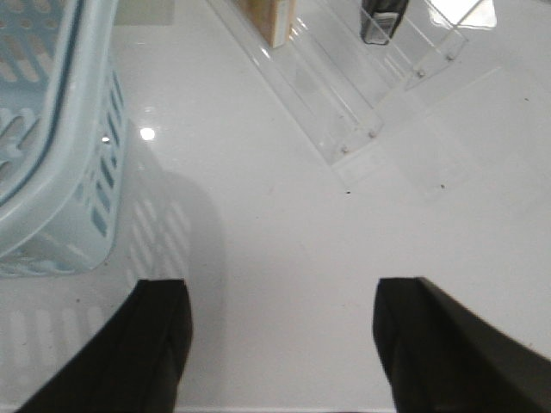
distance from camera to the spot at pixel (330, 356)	0.33 m
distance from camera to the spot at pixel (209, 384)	0.32 m
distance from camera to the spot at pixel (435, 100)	0.43 m
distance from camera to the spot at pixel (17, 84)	0.38 m
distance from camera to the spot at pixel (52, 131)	0.19 m
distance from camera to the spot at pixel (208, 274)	0.35 m
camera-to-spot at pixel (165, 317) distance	0.09 m
